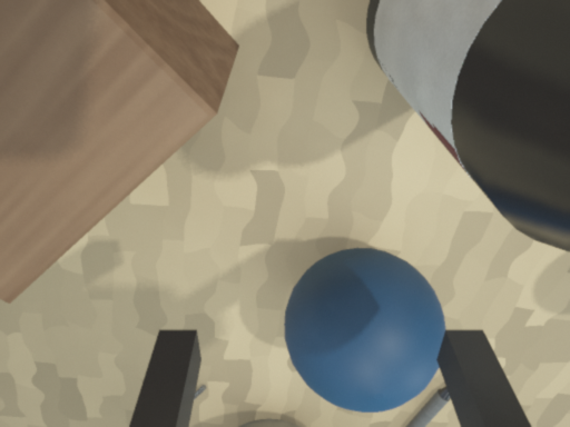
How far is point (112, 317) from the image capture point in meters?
0.224

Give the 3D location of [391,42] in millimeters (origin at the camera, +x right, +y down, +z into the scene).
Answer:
(29, -47, 118)

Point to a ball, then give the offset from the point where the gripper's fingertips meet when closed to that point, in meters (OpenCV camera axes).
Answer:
[364, 329], offset (0.019, 0.006, 0.037)

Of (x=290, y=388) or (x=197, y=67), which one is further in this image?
(x=290, y=388)

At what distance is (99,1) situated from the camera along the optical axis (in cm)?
8.0

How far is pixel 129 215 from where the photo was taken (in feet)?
0.626

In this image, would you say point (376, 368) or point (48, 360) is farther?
point (48, 360)

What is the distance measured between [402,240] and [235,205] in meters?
0.079

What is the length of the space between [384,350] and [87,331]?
0.528 feet

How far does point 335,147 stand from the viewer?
0.176 metres

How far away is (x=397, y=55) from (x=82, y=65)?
7.5 centimetres

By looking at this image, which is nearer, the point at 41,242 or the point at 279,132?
the point at 41,242

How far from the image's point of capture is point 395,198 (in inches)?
7.45

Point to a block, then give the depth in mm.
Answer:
(94, 112), 91 mm

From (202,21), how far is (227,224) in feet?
0.294

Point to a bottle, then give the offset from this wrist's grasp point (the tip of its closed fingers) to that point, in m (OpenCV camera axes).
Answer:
(490, 96), offset (0.021, -0.052, -0.051)

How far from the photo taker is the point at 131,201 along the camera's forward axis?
7.37 inches

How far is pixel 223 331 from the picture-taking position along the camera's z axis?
0.760ft

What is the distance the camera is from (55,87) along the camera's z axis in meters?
0.088

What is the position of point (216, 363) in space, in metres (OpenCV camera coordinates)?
(-0.039, 0.085, 0.245)
